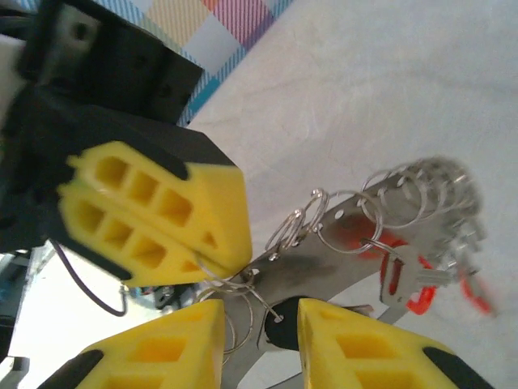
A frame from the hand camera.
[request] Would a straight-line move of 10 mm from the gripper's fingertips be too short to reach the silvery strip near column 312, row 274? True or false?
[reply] true
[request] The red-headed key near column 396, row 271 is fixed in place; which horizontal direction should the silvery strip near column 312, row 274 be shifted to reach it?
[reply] right
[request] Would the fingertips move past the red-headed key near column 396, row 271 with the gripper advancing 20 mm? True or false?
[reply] false
